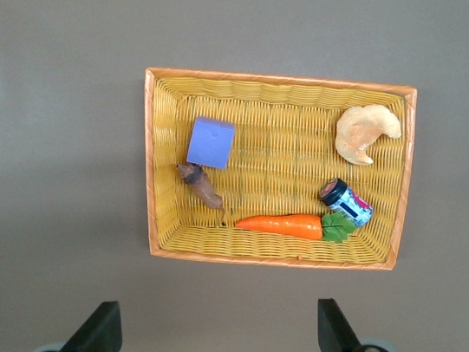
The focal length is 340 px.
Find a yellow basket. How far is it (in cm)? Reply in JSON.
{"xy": [284, 155], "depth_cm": 55.5}
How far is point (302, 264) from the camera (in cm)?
52.8
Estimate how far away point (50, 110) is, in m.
0.54
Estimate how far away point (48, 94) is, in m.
0.54
